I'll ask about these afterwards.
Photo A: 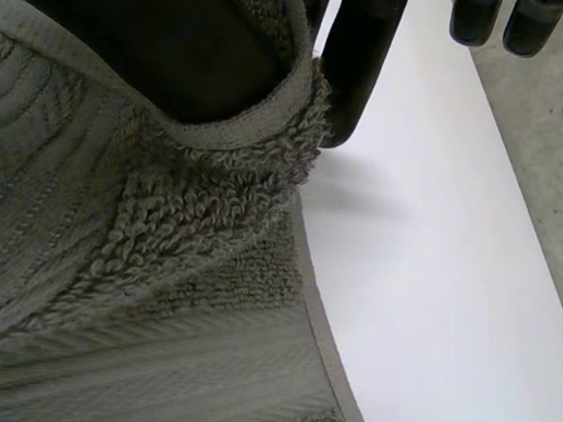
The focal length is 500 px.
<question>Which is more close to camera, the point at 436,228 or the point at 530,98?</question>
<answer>point at 436,228</answer>
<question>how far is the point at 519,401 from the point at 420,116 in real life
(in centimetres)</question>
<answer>20.7</answer>
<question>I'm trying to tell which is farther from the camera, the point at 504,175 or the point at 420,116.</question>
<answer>point at 504,175</answer>
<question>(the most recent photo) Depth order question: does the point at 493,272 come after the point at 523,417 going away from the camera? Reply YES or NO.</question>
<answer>YES</answer>
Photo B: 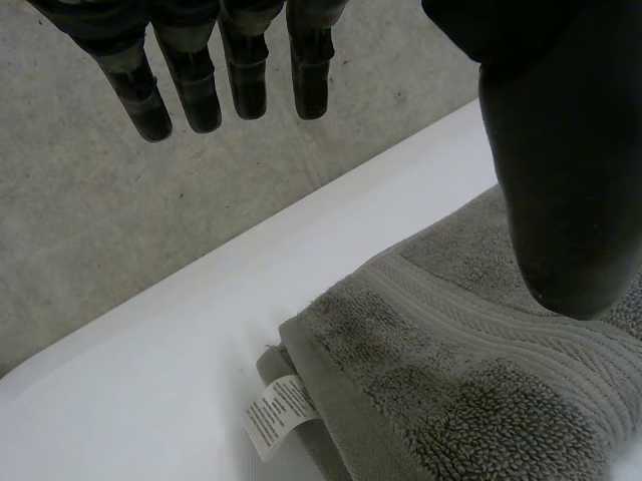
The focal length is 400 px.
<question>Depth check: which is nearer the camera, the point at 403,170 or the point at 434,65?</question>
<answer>point at 403,170</answer>
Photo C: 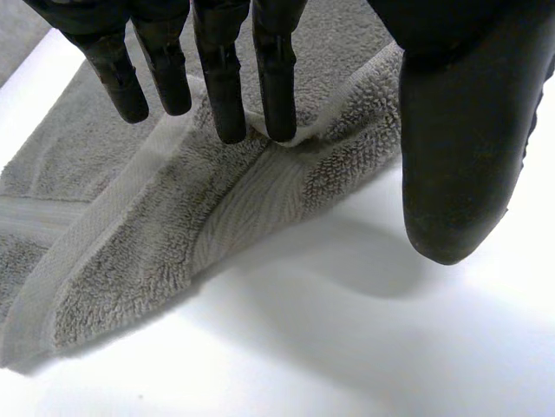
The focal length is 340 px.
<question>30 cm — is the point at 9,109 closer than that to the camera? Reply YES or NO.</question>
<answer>NO</answer>
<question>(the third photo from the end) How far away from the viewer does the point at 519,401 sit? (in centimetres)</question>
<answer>31.6</answer>
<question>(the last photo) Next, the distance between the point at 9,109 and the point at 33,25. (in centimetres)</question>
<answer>22.5</answer>
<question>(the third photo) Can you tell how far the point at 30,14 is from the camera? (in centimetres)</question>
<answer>60.6</answer>
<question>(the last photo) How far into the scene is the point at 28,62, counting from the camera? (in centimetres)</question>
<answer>58.3</answer>
